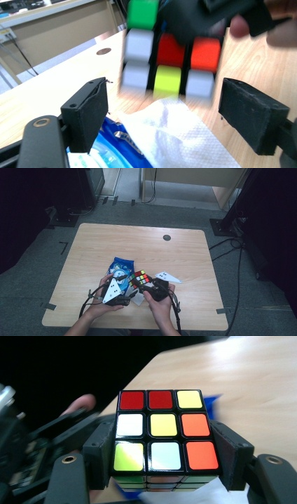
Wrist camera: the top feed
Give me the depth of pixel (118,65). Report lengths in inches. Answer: 15.1 in
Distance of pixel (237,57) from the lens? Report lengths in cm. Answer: 31.6 cm
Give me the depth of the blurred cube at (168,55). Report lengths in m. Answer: 0.074 m
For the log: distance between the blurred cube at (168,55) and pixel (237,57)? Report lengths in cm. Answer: 30.3 cm
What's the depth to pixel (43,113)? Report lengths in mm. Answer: 284 mm
